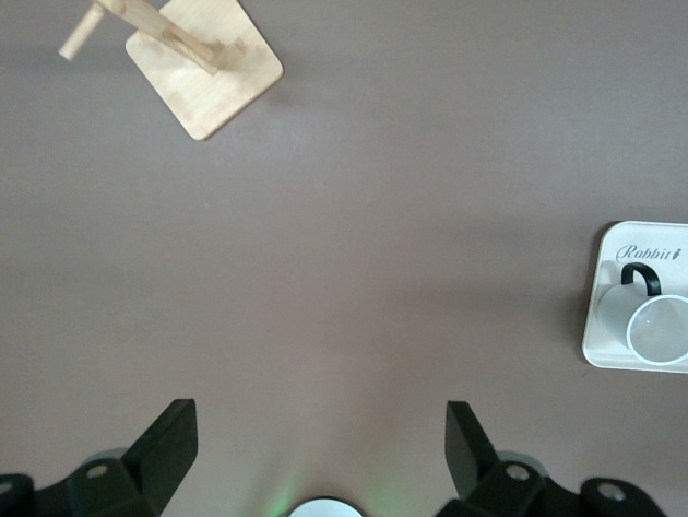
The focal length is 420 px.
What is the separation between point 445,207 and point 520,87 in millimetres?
185

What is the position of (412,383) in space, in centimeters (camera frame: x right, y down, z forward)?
(10.7, 19.5, 66.0)

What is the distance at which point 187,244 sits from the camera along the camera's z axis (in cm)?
63.8

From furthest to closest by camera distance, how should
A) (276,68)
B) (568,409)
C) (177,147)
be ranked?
(568,409) > (177,147) > (276,68)

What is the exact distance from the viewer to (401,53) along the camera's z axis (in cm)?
56.6

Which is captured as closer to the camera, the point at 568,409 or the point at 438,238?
the point at 438,238

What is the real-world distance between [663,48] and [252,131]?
1.813ft

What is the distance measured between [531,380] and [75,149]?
76.7 centimetres

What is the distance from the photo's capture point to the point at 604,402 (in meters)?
0.647

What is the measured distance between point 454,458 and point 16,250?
0.759 meters

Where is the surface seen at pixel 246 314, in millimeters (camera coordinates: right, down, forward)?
(-151, 86, 654)

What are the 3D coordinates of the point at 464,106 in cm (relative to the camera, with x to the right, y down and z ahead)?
(16.4, -20.6, 57.4)

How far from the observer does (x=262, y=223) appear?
2.048ft

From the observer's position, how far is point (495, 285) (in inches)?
24.45

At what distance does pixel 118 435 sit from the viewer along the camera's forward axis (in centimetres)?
71.4

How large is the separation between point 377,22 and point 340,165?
0.630 ft

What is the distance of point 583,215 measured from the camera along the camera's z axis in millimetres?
593

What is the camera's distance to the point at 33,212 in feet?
2.110

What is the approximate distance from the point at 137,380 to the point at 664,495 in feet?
2.875

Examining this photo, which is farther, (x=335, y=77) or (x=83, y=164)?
(x=83, y=164)

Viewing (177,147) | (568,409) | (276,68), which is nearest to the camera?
(276,68)

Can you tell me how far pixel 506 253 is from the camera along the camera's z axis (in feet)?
2.003
